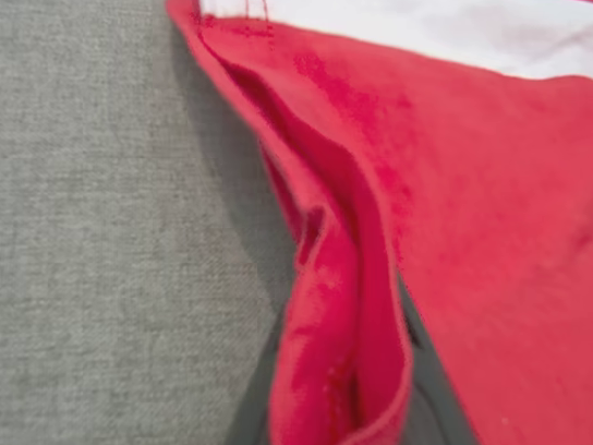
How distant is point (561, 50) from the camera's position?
0.561ft

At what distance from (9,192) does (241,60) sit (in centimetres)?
6.1

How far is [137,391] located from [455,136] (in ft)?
0.334

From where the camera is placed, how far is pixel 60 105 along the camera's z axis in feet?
0.460

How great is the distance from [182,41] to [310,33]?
0.124 feet

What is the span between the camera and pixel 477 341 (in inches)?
4.69

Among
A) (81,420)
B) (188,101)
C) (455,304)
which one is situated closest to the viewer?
(81,420)

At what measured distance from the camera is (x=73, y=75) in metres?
0.146

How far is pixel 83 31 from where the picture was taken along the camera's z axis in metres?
0.157

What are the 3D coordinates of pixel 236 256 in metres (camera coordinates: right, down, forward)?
(-0.013, 0.008, 0.124)

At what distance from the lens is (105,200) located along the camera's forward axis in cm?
12.7

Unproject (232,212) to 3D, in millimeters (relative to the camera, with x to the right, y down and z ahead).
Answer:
(-15, -2, 131)

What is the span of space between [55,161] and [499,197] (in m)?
0.111

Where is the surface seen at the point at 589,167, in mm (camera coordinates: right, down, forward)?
(87, -16, 150)

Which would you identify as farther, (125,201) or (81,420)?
(125,201)

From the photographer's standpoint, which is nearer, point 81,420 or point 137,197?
point 81,420

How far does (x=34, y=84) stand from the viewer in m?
0.143

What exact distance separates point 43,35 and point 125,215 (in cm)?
6.4

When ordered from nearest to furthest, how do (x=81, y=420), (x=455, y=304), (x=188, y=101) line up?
(x=81, y=420), (x=455, y=304), (x=188, y=101)

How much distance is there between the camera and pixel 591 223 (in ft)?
0.459

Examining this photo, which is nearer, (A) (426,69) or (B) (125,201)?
(B) (125,201)

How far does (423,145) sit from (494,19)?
6.1cm

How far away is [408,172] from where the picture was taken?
0.138 meters
